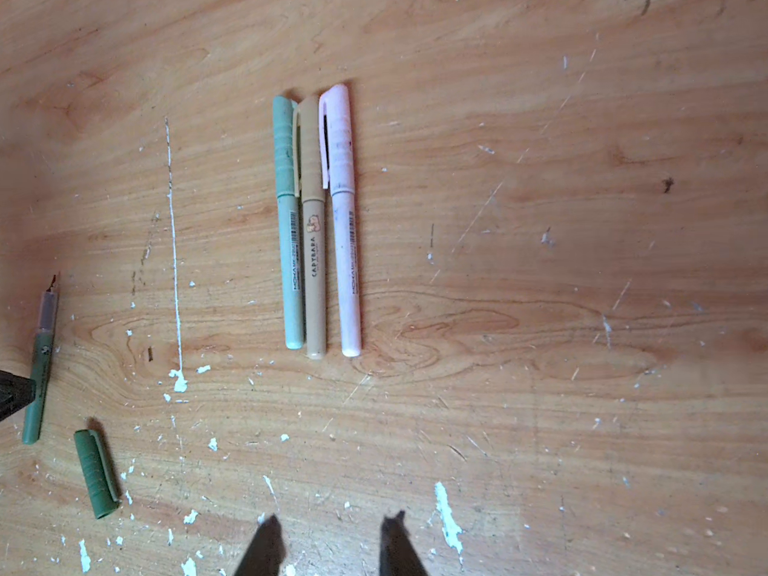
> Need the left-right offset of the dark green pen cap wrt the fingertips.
left: 161 millimetres
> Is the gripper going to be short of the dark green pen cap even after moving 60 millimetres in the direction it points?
yep
